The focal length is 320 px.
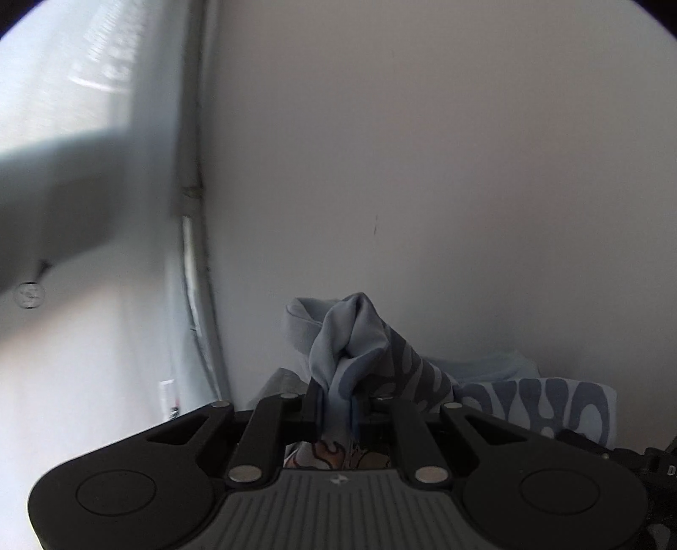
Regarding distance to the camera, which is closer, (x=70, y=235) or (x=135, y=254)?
(x=70, y=235)

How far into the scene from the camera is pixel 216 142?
34.2cm

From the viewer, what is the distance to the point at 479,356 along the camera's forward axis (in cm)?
31.5

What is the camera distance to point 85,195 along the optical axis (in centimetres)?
24.0

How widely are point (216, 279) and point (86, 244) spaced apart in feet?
0.68

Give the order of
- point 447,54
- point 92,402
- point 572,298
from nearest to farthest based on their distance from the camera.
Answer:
point 447,54 → point 572,298 → point 92,402

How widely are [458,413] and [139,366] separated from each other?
0.41 m

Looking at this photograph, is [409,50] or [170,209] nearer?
[409,50]

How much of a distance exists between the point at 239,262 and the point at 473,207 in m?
0.29

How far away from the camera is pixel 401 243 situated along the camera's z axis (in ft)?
1.01

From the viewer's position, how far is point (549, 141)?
0.695 ft

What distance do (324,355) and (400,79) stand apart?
0.882 feet

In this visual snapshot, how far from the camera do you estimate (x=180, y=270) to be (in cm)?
40.0

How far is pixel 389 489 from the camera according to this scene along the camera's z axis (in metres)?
0.06

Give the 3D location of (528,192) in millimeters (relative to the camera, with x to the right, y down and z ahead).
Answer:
(174, -105, 239)

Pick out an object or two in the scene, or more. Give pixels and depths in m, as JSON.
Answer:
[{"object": "white wall", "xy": [423, 169], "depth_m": 0.269}, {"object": "light blue T-shirt", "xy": [355, 339], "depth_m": 0.124}]

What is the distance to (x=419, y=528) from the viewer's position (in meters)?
0.04

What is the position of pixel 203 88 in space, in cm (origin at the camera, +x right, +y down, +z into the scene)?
(-17.5, -28.4, 31.2)
